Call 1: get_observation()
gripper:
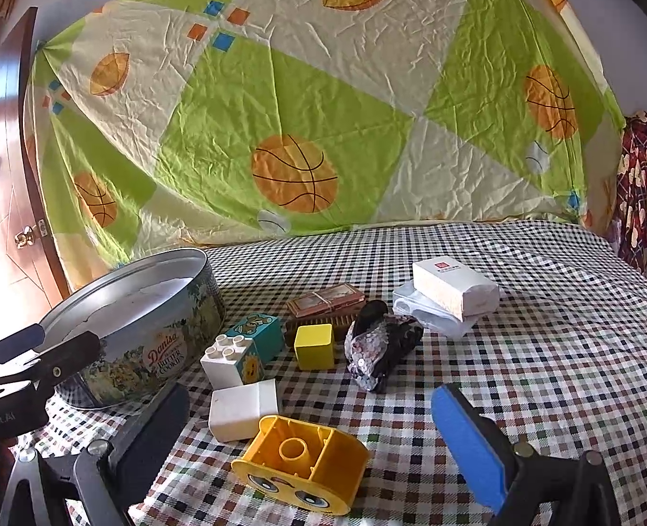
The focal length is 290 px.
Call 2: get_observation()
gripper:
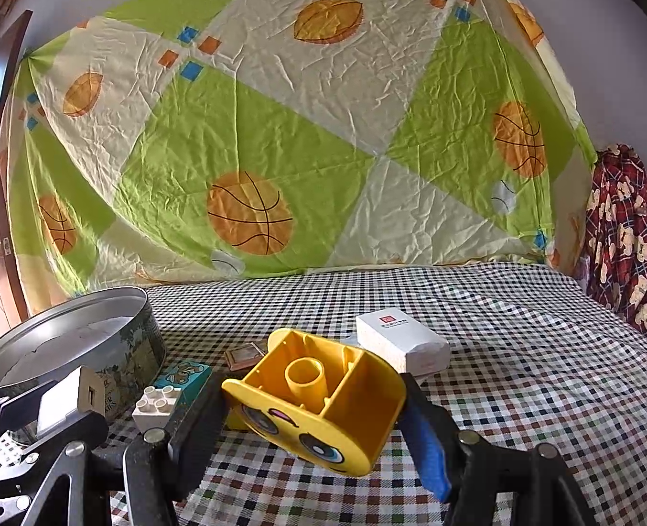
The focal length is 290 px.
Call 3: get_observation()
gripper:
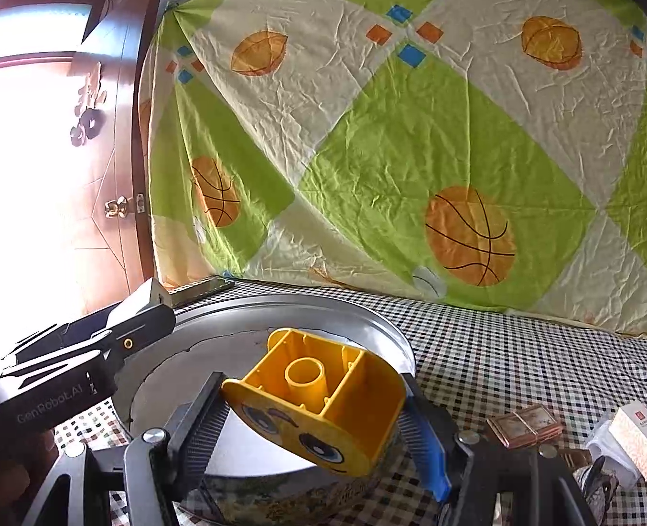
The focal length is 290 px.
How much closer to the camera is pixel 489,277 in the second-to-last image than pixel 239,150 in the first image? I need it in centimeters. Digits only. 7.1
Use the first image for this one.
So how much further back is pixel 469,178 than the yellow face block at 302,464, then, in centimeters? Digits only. 38.4
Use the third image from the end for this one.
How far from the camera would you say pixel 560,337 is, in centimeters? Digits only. 19.6
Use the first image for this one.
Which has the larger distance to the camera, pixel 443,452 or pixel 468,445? pixel 443,452
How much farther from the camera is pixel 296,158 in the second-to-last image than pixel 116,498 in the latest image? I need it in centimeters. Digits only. 36.9
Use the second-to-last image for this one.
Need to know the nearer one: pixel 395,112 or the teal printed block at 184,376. teal printed block at 184,376
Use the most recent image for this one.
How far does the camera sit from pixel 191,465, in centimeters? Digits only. 6.3
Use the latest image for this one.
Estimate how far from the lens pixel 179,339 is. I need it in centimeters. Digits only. 30.9
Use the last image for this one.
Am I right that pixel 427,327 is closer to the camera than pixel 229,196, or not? Yes
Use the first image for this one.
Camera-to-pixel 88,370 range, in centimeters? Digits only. 17.6
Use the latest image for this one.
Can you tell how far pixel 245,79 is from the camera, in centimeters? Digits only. 51.5
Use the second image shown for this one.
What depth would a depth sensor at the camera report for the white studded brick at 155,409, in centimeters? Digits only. 15.5
